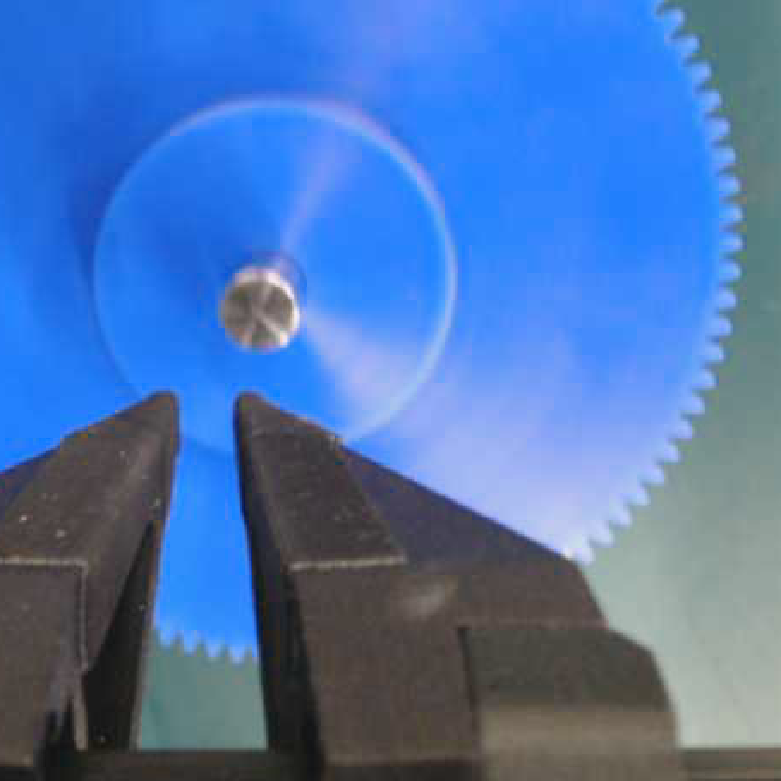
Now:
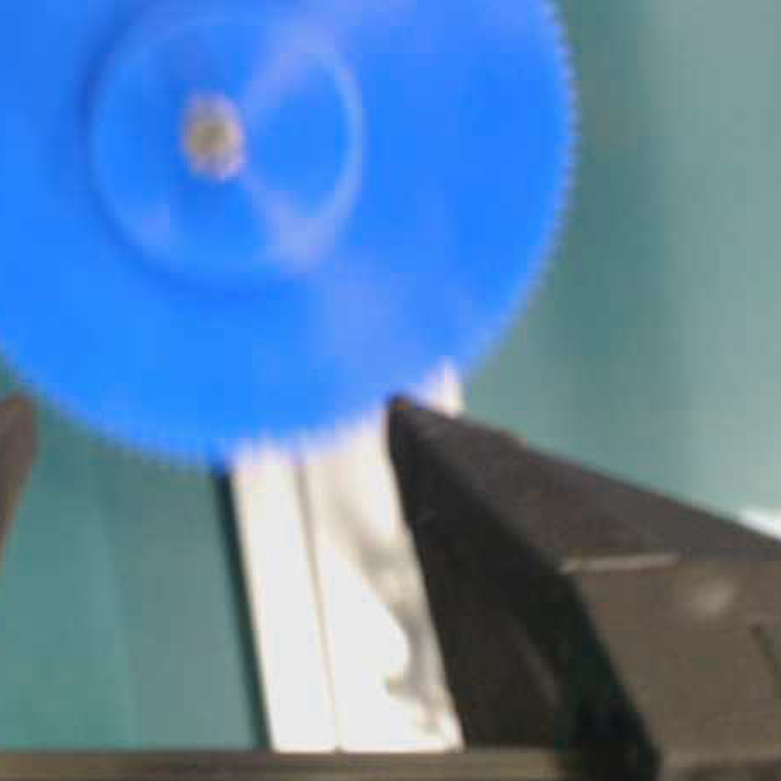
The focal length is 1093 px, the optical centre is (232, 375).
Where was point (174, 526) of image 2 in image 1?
[226, 678]
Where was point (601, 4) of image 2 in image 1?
[745, 46]
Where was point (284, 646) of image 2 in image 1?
out of view
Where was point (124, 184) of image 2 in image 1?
[149, 342]
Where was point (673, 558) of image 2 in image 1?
on the gripper
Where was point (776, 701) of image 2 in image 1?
on the gripper
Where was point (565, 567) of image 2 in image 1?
on the gripper
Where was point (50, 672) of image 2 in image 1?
out of view
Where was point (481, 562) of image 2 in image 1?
on the gripper
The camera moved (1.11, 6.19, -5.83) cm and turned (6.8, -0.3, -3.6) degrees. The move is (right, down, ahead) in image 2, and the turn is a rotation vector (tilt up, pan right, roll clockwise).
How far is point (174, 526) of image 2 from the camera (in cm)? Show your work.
Match in image 1: (226, 678)
Lens distortion: small
Without the rotation = (226, 678) rotated by (-6.8, 0.3, 3.6) degrees = (208, 822)
Parallax in y = 822 - 526 = 296 px
Pixels from centre = 822 - 375 = 447 px
Depth = (focal length * move down - pixels from centre * move ahead) / parallax = (1093 * 6.19 - 447 * (-5.83)) / 296 = (6765.67 - (-2606.01)) / 296 = 9371.68 / 296 = 31.7 cm
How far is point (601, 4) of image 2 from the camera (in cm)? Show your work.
Match in image 1: (745, 46)
Lens distortion: small
Without the rotation = (745, 46) rotated by (-6.8, 0.3, 3.6) degrees = (754, 214)
Parallax in y = 214 - 4 = 210 px
Pixels from centre = 214 - 375 = -161 px
Depth = (focal length * move down - pixels from centre * move ahead) / parallax = (1093 * 6.19 - (-161) * (-5.83)) / 210 = (6765.67 - 938.63) / 210 = 5827.04 / 210 = 27.7 cm
